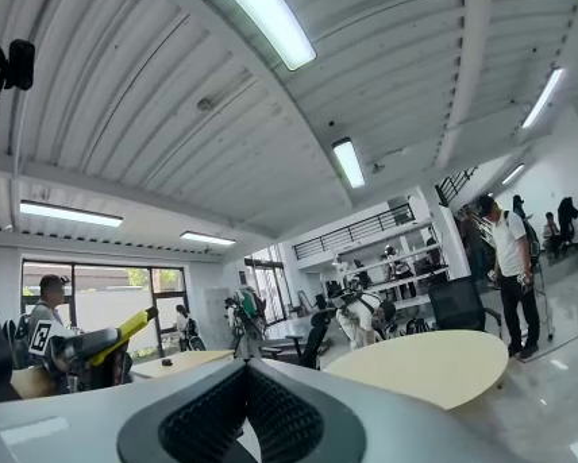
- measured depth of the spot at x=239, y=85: 1.489 meters.
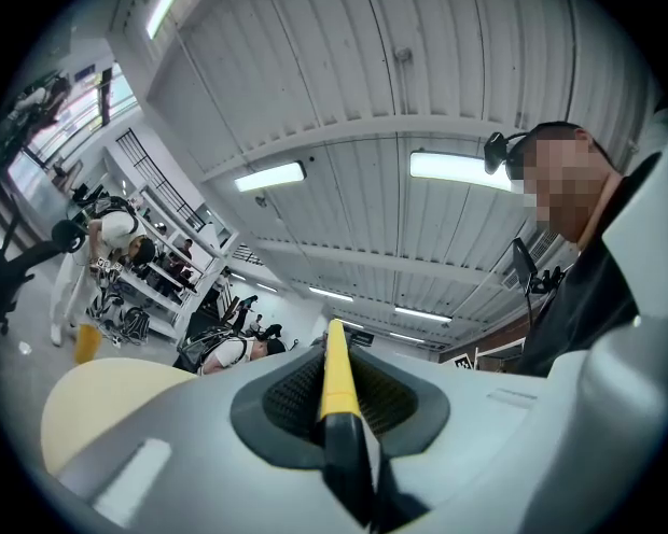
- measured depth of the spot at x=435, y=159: 0.932 meters.
